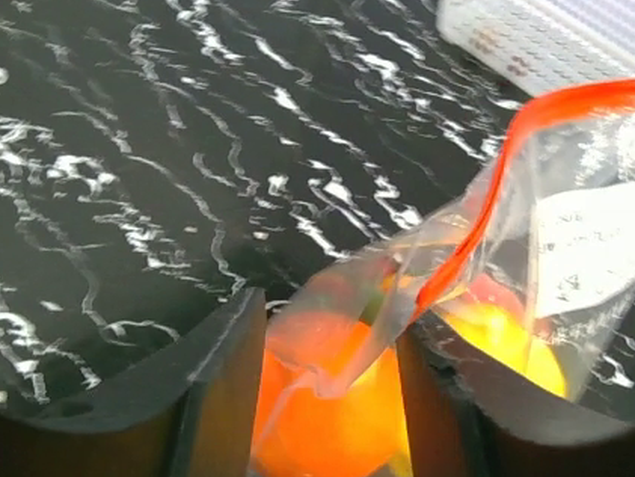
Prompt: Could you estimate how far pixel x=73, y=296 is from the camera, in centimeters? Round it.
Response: 36 cm

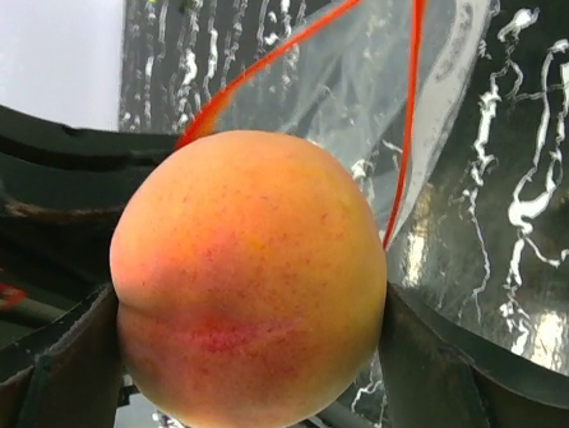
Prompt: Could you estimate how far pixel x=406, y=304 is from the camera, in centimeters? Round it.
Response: 12 cm

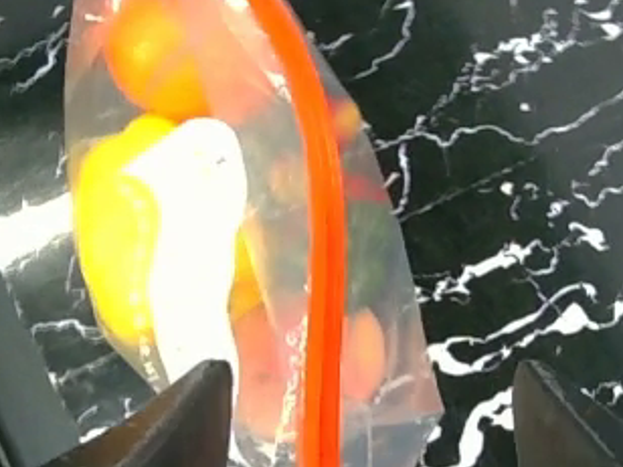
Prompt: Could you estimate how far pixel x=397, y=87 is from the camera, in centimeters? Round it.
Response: 44 cm

